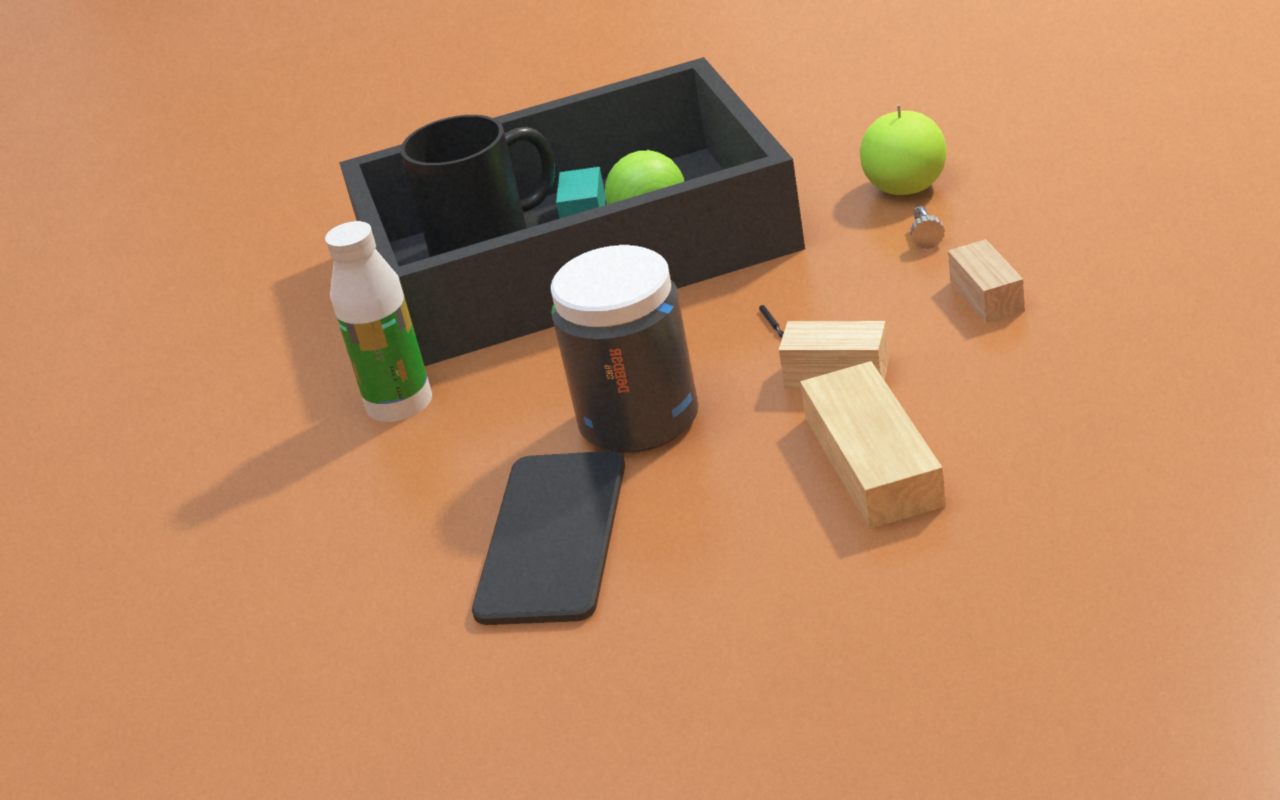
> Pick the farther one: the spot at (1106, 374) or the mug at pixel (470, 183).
mug at pixel (470, 183)
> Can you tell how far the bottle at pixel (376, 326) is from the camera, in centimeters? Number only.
117.6
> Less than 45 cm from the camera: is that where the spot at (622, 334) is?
no
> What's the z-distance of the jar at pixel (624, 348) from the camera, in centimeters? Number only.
109.2
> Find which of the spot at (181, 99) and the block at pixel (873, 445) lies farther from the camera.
spot at (181, 99)
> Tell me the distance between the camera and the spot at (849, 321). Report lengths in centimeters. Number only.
116.9
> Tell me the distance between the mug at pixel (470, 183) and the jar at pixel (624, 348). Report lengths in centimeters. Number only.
27.3
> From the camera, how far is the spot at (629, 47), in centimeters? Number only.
165.0
